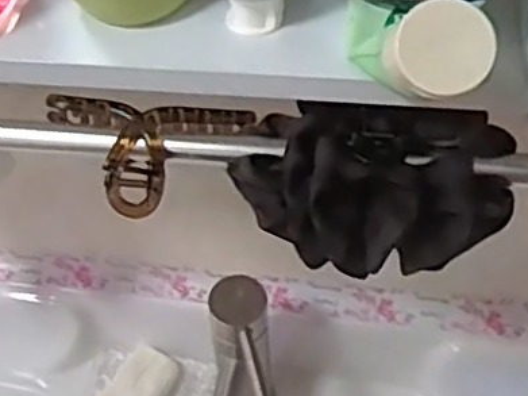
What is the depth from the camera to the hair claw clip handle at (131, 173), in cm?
46.6
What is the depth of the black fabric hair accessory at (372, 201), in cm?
44.1
